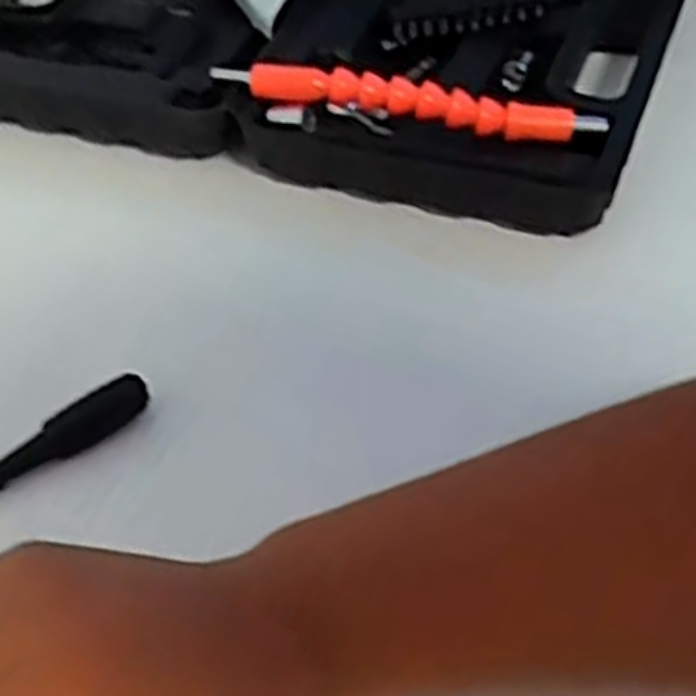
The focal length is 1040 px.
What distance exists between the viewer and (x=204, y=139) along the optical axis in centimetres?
48.2

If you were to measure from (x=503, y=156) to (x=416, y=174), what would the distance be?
0.036 meters

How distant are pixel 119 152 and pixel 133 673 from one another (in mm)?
347

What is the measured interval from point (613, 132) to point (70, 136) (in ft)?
0.833

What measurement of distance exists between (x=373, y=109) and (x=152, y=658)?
11.91 inches

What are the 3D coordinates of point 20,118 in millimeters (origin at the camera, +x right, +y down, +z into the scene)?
(-161, -113, 514)

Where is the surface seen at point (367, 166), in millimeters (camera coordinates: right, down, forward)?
(8, -77, 453)

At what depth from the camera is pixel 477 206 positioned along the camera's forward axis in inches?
17.57

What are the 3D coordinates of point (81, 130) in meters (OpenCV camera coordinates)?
(-0.130, -0.105, 0.507)

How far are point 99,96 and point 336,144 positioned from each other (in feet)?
0.386

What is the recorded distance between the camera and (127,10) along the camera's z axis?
554 mm

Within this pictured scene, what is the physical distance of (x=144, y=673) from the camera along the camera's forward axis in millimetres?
211

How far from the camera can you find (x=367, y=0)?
21.61 inches

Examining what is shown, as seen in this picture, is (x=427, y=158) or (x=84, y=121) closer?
(x=427, y=158)

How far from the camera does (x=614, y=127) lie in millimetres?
457

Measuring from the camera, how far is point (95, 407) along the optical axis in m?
0.377

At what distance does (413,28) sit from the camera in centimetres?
52.7

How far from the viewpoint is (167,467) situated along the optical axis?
0.383 metres

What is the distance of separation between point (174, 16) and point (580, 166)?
240mm
